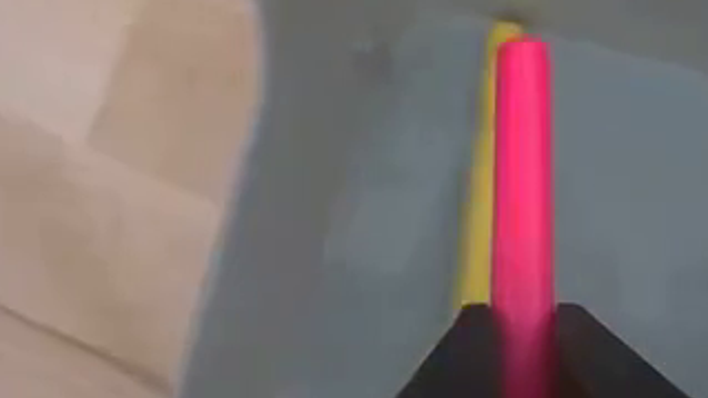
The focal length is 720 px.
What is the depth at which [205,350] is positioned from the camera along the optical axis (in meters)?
0.19

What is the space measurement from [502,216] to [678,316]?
0.271 ft

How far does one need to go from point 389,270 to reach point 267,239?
0.03 metres

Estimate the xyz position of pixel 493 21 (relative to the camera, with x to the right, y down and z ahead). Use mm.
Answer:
(35, -44, 175)

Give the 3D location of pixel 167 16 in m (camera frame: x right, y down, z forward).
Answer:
(-0.048, -0.047, 0.197)

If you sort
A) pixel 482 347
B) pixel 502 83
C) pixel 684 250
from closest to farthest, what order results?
pixel 482 347 < pixel 502 83 < pixel 684 250

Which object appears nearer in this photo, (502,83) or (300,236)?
(502,83)

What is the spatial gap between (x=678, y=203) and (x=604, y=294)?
0.03m

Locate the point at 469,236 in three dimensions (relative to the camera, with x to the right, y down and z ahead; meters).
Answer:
(0.028, 0.009, 0.170)

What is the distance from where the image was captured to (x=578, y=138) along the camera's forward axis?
17.0 cm

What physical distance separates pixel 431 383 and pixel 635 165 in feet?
0.36

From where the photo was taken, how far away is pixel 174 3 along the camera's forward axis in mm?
196

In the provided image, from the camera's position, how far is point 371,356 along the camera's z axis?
179 mm

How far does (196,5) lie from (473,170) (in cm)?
8.5

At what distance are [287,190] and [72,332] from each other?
68mm

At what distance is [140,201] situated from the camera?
0.20 metres

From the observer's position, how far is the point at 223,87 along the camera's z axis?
19.2 cm

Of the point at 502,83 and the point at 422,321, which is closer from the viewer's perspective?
the point at 502,83

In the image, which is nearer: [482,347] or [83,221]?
[482,347]

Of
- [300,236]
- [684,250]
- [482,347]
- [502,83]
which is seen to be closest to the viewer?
[482,347]

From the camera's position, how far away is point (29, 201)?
202 mm

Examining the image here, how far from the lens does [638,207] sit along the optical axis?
166mm

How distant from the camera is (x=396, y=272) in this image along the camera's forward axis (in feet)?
0.59
